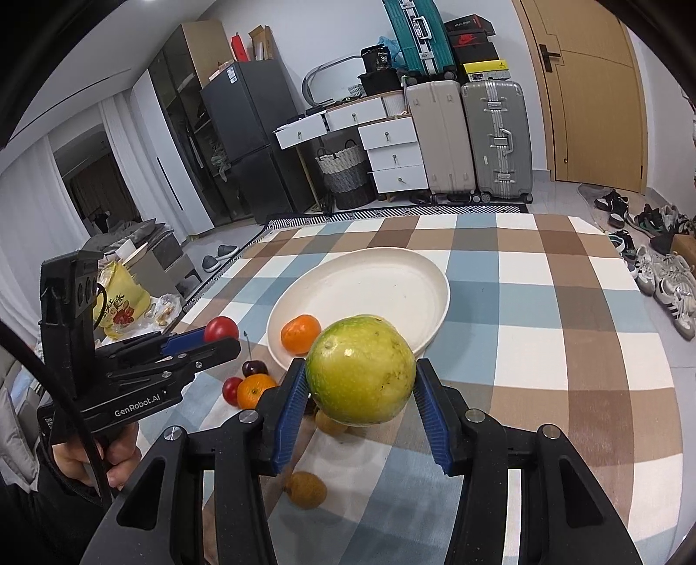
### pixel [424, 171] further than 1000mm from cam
Yes.

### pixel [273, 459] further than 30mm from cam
Yes.

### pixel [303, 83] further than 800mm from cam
Yes.

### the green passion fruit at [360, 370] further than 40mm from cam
Yes.

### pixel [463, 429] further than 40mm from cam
Yes.

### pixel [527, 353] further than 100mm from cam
Yes.

